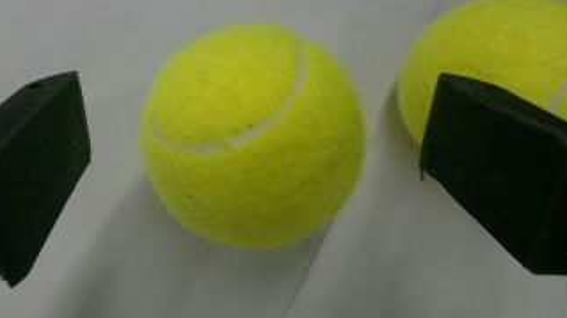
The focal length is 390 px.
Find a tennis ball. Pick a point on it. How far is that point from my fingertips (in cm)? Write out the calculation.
Where the fingertips would meet: pixel (247, 107), depth ~ 10.8 cm
Tennis ball: pixel (253, 125), depth ~ 8.9 cm
Ahead = object depth - fingertip depth = 8.9 - 10.8 = -1.9 cm
Right of the fingertips ~ 0.0 cm
Down from the fingertips ~ 0.5 cm
Straight-line distance = sqrt(ahead**2 + right**2 + down**2) = sqrt((-1.9)**2 + 0.0**2 + 0.5**2) = 2.0 cm
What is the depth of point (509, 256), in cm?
15.2
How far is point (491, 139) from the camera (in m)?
0.072
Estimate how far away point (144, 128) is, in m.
0.103
